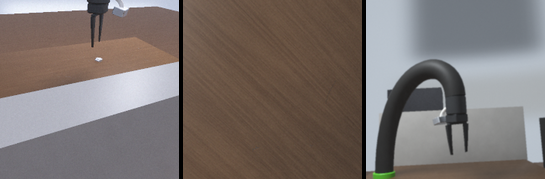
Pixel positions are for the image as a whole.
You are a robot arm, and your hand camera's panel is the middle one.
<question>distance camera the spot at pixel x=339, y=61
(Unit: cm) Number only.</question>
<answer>21.6</answer>
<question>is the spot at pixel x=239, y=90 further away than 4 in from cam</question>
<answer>yes</answer>
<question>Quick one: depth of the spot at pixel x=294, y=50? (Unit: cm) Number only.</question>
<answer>21.0</answer>
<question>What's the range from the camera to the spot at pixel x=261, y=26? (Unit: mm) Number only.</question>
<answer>202</answer>
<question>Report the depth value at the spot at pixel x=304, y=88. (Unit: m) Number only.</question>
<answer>0.218</answer>
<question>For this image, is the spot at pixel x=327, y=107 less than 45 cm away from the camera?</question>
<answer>yes</answer>
